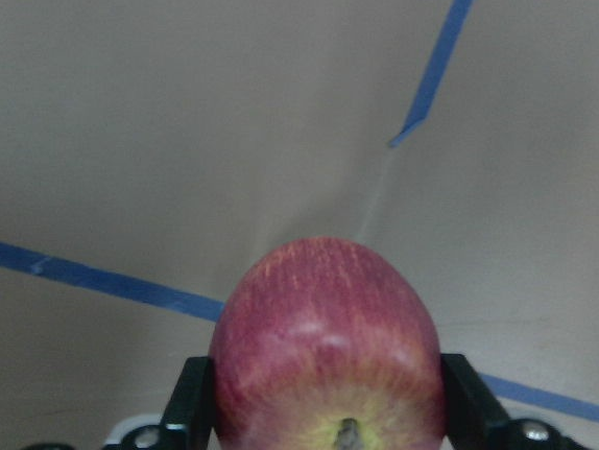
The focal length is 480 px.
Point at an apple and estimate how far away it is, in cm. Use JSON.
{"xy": [326, 353], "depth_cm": 13.1}
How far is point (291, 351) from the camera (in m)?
0.132
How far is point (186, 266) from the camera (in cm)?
22.0
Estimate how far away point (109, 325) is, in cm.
21.6
